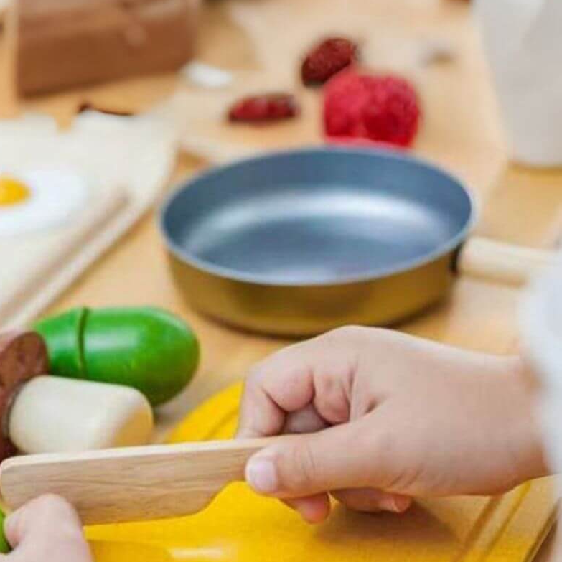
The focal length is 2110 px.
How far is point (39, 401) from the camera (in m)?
0.667
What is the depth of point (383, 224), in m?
0.790
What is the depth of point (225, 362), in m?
0.739
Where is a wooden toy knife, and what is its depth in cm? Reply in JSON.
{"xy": [131, 478], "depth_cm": 62.2}
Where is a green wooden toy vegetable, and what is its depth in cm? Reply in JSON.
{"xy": [124, 349], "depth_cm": 69.1}
